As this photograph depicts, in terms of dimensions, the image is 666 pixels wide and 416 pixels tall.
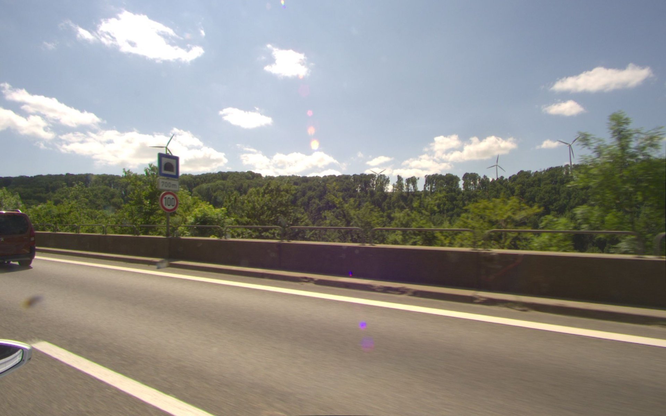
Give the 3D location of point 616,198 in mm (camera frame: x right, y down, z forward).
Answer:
(9198, -512, 11049)

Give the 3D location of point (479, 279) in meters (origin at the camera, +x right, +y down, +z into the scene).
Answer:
(2.80, 1.19, 6.50)

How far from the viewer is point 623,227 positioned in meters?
11.9

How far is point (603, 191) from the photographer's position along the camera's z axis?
430 inches

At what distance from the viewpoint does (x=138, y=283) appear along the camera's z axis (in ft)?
26.5

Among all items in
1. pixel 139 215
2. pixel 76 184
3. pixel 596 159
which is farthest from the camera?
pixel 76 184

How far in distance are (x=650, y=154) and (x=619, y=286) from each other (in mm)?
8557

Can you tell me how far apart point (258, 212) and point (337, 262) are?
10.8 metres

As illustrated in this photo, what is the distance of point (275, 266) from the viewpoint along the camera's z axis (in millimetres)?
9224

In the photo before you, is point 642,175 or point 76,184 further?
point 76,184

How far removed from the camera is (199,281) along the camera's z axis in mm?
8239

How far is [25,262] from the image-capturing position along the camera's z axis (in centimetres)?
1181

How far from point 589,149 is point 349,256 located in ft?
32.5

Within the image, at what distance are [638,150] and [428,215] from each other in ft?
24.4

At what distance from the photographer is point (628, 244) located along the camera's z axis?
10.3 m

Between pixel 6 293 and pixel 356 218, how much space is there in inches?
552

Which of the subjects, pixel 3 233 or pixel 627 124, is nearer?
pixel 3 233

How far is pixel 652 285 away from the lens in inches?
206

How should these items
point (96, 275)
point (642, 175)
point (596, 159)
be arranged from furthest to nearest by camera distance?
point (596, 159) > point (642, 175) > point (96, 275)

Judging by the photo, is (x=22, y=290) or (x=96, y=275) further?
(x=96, y=275)

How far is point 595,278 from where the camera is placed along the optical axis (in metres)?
5.58

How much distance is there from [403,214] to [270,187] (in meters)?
7.37

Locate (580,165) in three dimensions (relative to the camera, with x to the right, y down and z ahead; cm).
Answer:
(883, -168, 1217)
